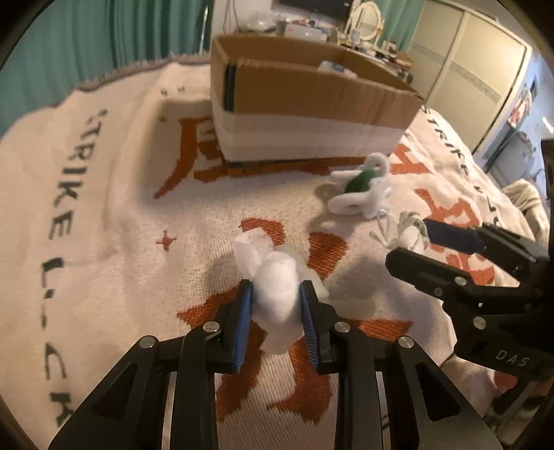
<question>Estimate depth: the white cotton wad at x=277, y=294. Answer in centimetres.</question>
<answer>about 10.6 cm</answer>
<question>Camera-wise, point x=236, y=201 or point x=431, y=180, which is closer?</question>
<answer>point x=236, y=201</answer>
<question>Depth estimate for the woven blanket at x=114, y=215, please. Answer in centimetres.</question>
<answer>about 16.1 cm</answer>
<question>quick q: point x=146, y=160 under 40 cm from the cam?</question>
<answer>yep</answer>
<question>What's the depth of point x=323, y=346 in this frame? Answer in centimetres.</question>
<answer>about 7.0 cm</answer>
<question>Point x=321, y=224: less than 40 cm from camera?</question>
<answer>yep</answer>
